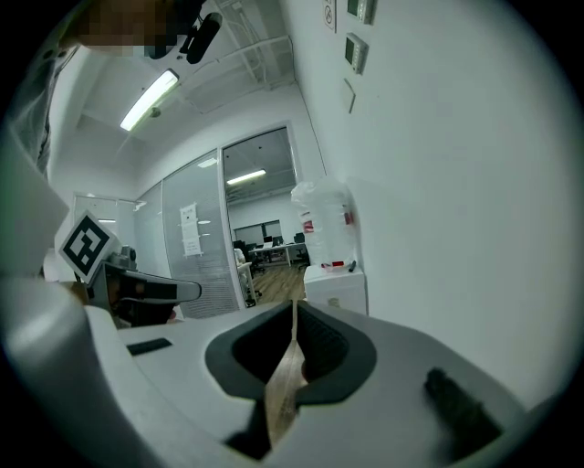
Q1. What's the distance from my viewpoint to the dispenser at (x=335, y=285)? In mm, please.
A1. 589

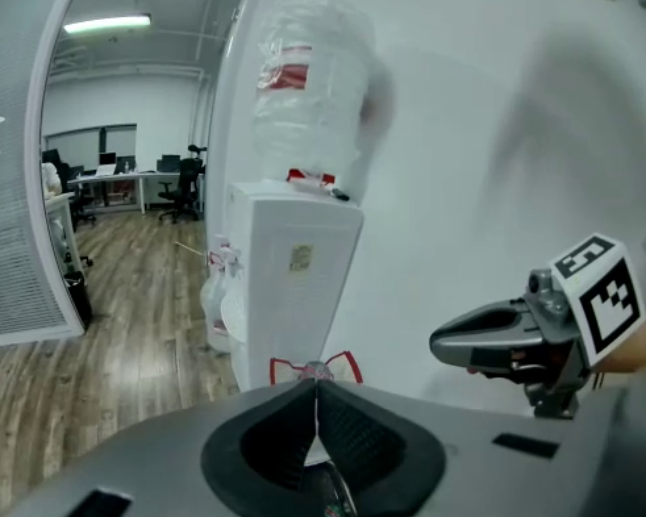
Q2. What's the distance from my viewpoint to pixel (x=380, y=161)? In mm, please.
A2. 453

